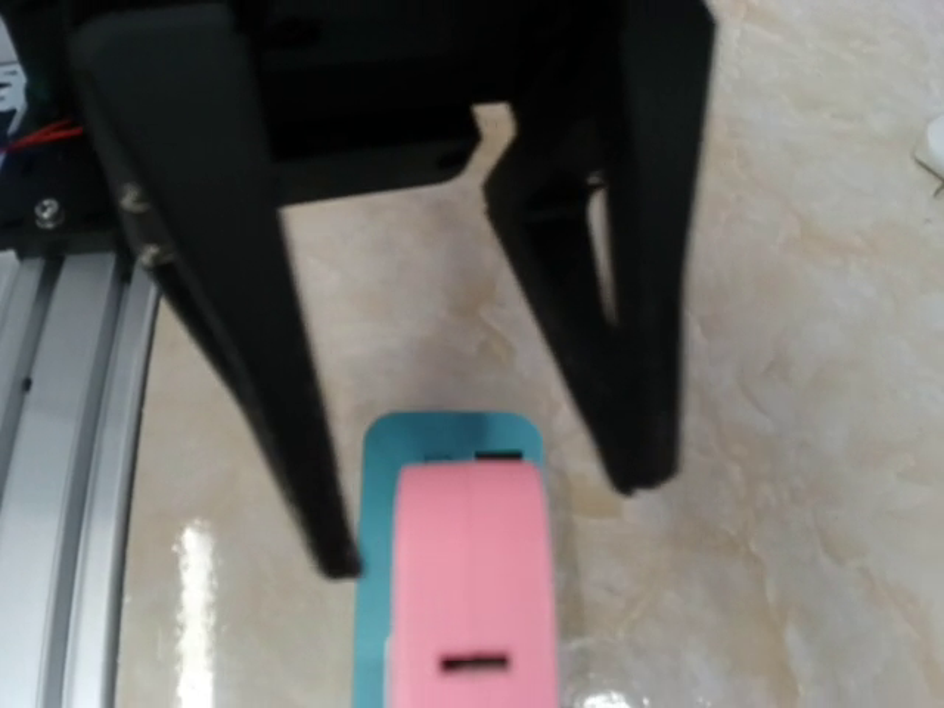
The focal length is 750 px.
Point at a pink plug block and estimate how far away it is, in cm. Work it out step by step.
Position in the image: (474, 642)
Endpoints: (393, 584), (552, 584)
Apparent size = 552 - 393 = 159 px
Real size ~ 1.6 cm
Depth = focal length * real size / apparent size = 750 * 1.6 / 159 = 7.5 cm
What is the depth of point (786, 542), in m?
0.219
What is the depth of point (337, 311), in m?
0.262
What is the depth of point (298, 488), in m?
0.096
